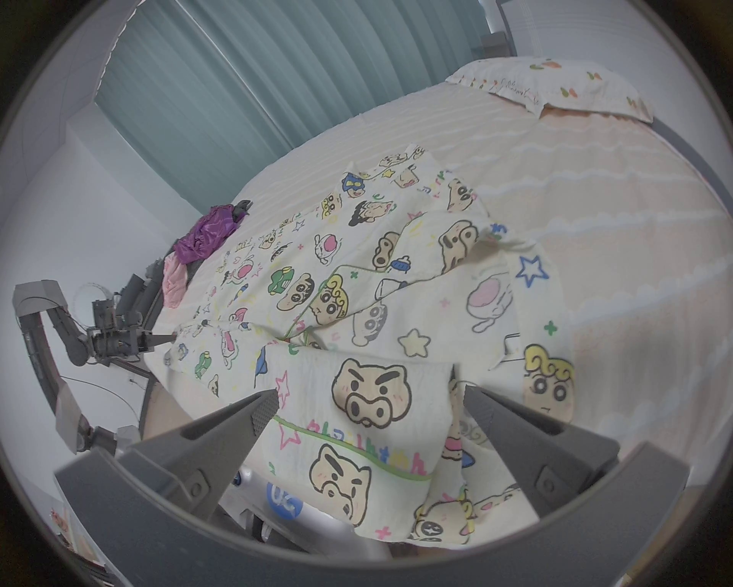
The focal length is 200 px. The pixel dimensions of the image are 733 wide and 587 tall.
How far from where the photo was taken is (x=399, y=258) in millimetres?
183

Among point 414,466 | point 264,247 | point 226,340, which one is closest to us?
point 414,466

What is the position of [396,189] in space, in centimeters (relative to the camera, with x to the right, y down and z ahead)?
(3.8, -13.2, 23.3)

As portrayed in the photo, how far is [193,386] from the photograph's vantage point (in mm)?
244

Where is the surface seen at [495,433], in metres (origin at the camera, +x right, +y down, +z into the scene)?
(0.052, 0.056, 0.060)

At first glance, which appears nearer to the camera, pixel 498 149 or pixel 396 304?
pixel 396 304

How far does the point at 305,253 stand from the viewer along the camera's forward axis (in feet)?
0.868

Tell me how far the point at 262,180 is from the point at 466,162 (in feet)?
3.716

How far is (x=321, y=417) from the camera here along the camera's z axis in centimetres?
11.1

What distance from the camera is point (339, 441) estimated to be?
0.099m

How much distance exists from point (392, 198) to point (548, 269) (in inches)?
7.21

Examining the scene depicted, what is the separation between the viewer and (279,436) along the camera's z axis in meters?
0.117

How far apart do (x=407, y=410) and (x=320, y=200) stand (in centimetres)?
36.8

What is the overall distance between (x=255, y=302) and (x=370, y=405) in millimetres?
234

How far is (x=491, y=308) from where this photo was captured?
124 mm

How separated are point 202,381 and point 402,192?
1.272 ft

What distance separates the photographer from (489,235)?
124mm

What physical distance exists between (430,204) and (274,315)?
0.215m

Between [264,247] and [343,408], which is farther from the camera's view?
[264,247]

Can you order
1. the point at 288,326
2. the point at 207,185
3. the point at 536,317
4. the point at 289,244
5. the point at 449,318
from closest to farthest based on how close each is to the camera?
the point at 536,317
the point at 449,318
the point at 288,326
the point at 289,244
the point at 207,185

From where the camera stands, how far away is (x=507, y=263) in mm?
129

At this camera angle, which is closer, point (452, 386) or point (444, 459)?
point (444, 459)

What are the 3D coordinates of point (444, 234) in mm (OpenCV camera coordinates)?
(65, -49, 154)
